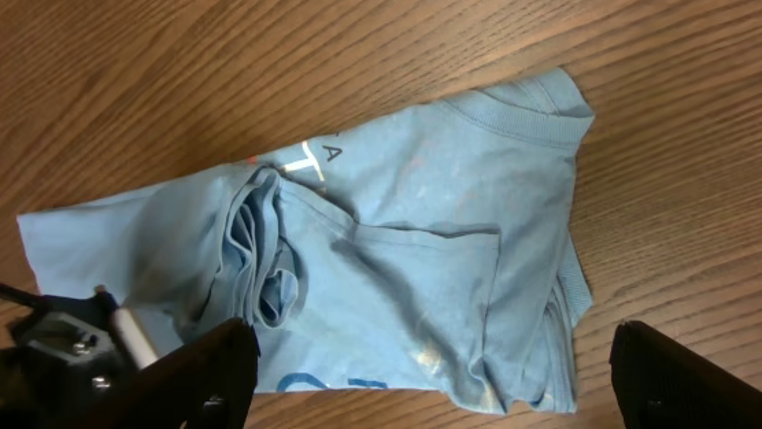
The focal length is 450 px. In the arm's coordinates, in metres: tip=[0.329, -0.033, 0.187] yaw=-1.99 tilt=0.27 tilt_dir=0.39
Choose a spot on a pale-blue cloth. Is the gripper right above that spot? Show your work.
Pale-blue cloth: pixel (377, 241)
Going straight down, the gripper lands at: (495, 169)
Offset right in the image ≈ -0.076 m
Offset up in the image ≈ -0.053 m
Image right, in the arm's axes = (cos(yaw), sin(yaw)) = (cos(-1.99), sin(-1.99)) = (-0.407, -0.913)
Image up, in the arm's axes = (-sin(yaw), cos(yaw)) = (0.913, -0.407)
Move = offset right × image right + offset up × image up = -0.076 × (-0.407, -0.913) + (-0.053) × (0.913, -0.407) = (-0.017, 0.091) m
Goal = tip + move = (0.329, -0.033) + (-0.017, 0.091) = (0.312, 0.058) m
Distance to move = √((-0.017)² + 0.091²) = 0.093 m
Lined up (within 0.02 m)? 0.093 ≥ 0.02, so no
